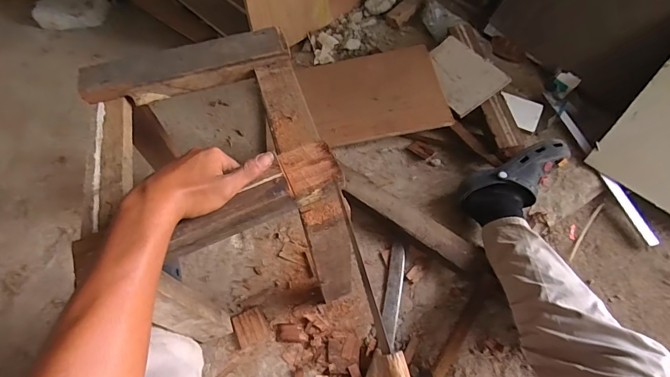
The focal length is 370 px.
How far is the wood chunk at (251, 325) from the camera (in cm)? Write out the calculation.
Opposite edges: (244, 311), (256, 345)
Actual size ≈ 7.0 cm
Apparent size = √((256 - 244)² + (345 - 311)²) = 36 px
Distance from the camera = focal length × actual size / apparent size = 370 × 7.0 / 36 = 71.9 cm
